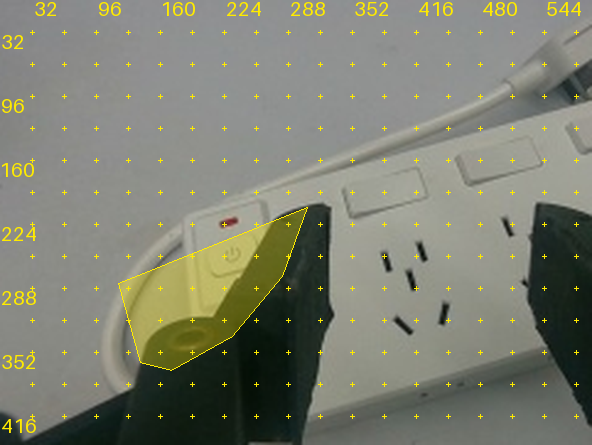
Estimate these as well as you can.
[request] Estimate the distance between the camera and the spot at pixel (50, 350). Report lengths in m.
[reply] 0.230 m
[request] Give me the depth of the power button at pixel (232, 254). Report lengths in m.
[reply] 0.197 m
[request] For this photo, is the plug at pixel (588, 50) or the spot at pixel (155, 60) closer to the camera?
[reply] the plug at pixel (588, 50)
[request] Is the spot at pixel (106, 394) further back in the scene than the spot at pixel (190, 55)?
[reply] no
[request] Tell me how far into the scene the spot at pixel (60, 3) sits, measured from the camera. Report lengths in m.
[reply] 0.334 m
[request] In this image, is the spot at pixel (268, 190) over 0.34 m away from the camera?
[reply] no
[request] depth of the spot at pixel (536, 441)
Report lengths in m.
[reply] 0.167 m
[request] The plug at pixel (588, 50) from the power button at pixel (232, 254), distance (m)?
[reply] 0.158 m
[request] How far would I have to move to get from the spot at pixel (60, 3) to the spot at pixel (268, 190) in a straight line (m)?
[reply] 0.211 m
